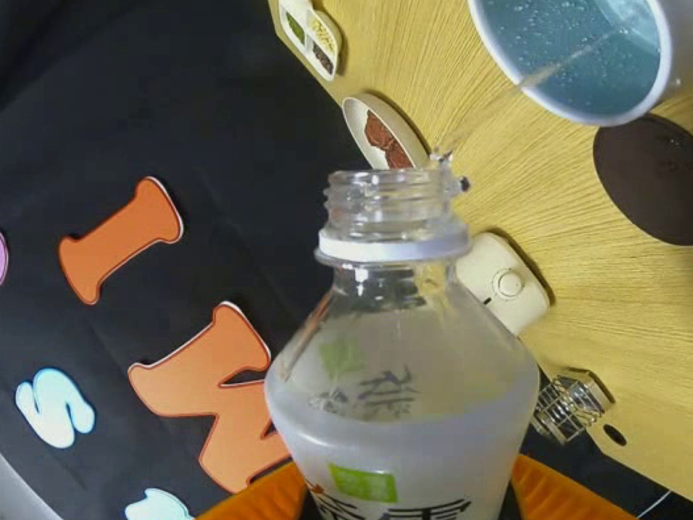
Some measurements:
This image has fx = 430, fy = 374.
the cup @ (613, 20) vs the coaster @ (659, 181) nearer camera: cup
the bottle @ (403, 415) → the coaster @ (659, 181) length (inches): 8.9
pixel (487, 1)-to-pixel (65, 119) depth gap (inches): 25.9
measured depth of the bottle @ (403, 415) (inches): 3.0
distance between pixel (502, 188) and the cup @ (613, 20) (inches): 10.0
farther one between pixel (500, 240) and pixel (679, 38): pixel (500, 240)
